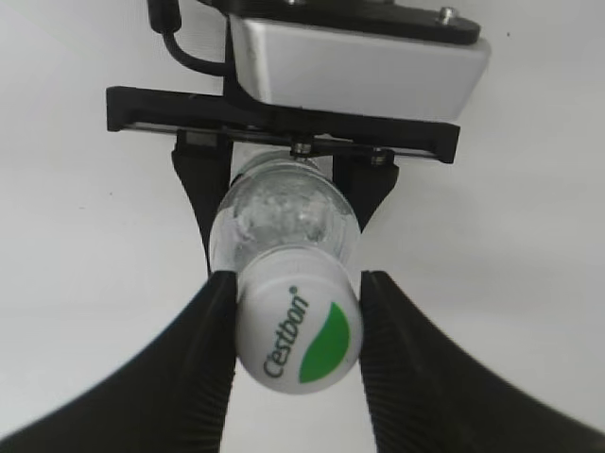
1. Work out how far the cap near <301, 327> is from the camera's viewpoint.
9.8 centimetres.
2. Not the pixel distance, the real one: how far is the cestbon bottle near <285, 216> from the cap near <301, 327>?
About 6.0 centimetres, straight-line.
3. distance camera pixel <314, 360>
Roughly 10.0 centimetres.
